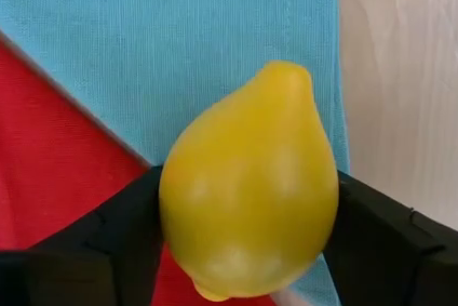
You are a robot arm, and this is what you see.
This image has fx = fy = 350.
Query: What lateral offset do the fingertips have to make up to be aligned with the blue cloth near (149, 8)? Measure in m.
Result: 0.024 meters to the left, roughly.
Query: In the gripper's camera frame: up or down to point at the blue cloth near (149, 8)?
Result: The gripper should go up.
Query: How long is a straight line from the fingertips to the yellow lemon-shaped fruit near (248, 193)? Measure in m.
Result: I estimate 0.038 meters.
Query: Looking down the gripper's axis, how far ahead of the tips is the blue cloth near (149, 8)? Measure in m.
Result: 0.006 meters or so.
